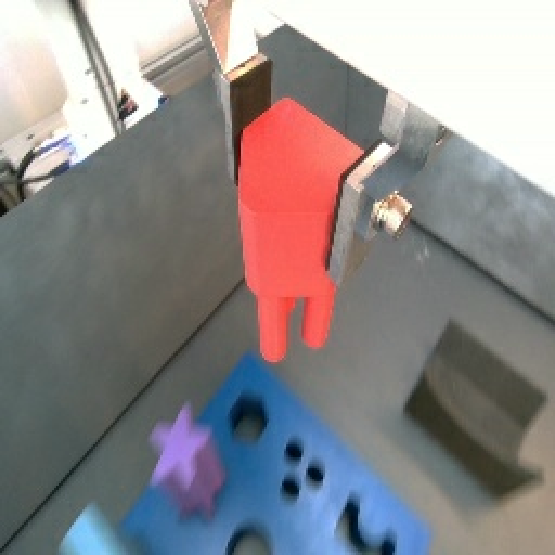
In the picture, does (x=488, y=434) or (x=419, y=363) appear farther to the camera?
(x=419, y=363)

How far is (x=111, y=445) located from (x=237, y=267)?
23.2 centimetres

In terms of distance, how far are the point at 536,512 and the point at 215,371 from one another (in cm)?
37.7

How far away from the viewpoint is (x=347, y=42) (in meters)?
0.078

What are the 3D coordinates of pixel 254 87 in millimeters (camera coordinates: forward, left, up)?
(145, 7, 62)

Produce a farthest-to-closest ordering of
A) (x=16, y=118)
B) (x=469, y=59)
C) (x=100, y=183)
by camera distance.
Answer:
(x=16, y=118)
(x=100, y=183)
(x=469, y=59)

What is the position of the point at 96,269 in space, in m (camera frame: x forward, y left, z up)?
(0.390, 0.202, 0.009)

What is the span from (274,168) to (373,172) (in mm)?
47

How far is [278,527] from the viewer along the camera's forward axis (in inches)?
12.28

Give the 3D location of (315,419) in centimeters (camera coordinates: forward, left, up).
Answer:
(35.9, -4.7, -11.1)

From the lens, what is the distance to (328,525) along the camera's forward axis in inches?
12.29

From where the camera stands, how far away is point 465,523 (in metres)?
0.357

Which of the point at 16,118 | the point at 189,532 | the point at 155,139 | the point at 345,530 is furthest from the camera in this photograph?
the point at 16,118

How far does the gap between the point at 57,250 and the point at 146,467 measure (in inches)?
8.13

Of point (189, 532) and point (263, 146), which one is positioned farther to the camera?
point (189, 532)

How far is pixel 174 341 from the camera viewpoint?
17.45 inches

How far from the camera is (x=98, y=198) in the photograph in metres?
0.390

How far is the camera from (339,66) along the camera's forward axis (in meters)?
0.596

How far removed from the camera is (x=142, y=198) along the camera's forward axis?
1.367 ft

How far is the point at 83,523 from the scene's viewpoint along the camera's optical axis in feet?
0.736

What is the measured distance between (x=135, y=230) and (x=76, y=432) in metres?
0.186

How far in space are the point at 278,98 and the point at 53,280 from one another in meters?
0.364

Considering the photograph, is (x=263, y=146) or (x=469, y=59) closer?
(x=469, y=59)
